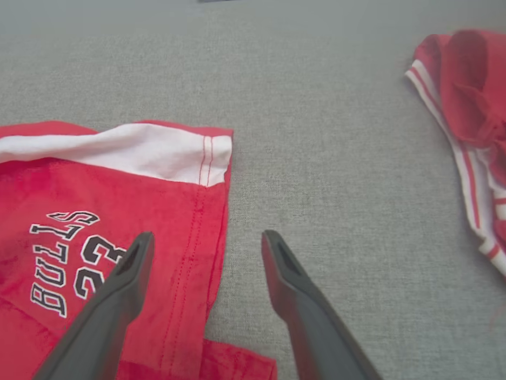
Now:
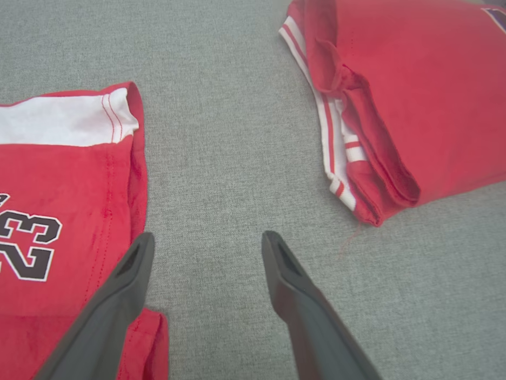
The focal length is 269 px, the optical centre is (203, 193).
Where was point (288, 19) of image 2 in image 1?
[416, 62]
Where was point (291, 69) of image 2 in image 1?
[420, 112]
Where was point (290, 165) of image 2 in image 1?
[426, 216]
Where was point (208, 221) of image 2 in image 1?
[333, 267]
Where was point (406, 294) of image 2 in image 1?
out of view
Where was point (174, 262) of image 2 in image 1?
hidden
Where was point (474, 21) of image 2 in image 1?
out of view
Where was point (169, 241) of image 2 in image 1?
hidden
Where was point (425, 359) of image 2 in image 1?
out of view
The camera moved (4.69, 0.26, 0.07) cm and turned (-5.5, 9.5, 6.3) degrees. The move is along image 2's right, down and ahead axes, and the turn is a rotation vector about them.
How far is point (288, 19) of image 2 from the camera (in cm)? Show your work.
In image 1: (416, 62)
Lens distortion: too large to triangulate
Estimated depth ~ 20.5 cm
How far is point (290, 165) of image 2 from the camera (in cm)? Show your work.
In image 1: (426, 216)
Lens distortion: small
Without the rotation = (426, 216) rotated by (5.5, -9.5, -6.3) degrees = (359, 169)
Parallax in x = 359 - 290 = 69 px
Pixels from centre = 359 - 203 = 156 px
Depth = (focal length * move right - pixels from centre * move ahead) / parallax = (269 * 4.69 - 156 * 0.07) / 69 = (1261.61 - 10.92) / 69 = 1250.69 / 69 = 18.1 cm
